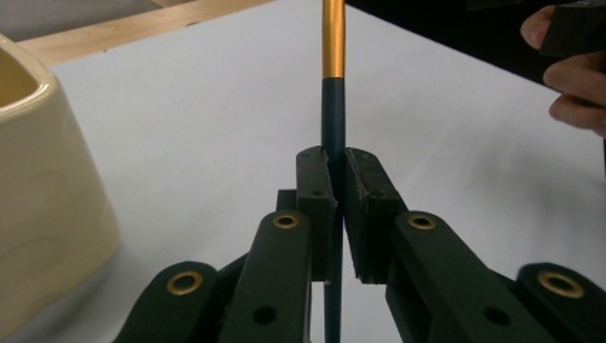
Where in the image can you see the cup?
[43, 193]

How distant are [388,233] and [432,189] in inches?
8.38

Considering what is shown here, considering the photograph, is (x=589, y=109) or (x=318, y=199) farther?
(x=589, y=109)

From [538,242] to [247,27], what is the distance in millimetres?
408

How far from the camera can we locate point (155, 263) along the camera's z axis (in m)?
0.184

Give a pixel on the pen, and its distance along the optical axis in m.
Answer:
(332, 86), 0.091 m

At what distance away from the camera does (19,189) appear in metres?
0.111

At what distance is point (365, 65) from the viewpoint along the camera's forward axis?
0.410m

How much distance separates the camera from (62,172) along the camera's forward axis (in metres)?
0.122

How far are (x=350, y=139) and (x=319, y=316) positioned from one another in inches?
6.67

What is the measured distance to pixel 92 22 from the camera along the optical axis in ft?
5.595

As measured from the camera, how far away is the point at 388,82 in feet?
1.275

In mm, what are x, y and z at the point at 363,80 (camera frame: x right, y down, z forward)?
(74, -111, 380)

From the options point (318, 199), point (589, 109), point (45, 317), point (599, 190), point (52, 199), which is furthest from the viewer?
point (599, 190)

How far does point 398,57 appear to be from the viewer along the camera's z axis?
441mm

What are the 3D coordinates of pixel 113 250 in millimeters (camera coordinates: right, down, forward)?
(-109, 46, 177)

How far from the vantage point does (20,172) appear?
0.108 m

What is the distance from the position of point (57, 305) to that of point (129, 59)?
0.255 metres

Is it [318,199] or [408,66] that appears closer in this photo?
[318,199]
